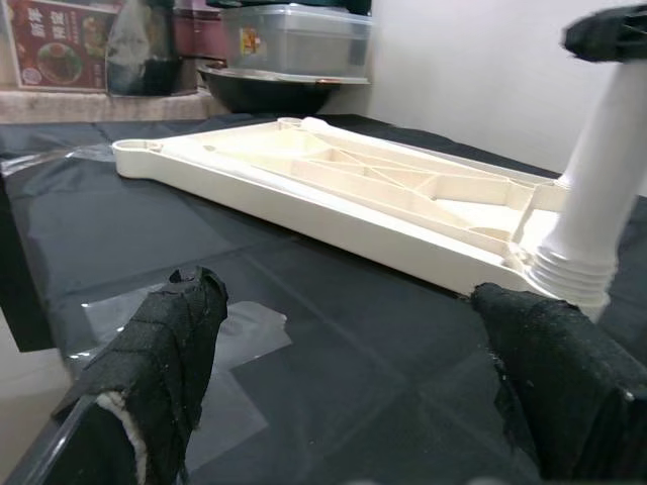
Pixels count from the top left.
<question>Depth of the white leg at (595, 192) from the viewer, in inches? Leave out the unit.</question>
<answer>9.8</answer>
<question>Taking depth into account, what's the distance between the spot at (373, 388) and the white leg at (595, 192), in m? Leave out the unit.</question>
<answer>0.180</answer>
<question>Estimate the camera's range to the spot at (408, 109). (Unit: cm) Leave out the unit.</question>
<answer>94.9</answer>
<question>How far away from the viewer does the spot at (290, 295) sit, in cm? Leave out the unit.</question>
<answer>31.0</answer>
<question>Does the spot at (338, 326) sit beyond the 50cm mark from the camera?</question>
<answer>No.</answer>
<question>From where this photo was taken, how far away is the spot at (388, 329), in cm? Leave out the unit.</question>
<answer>28.4</answer>
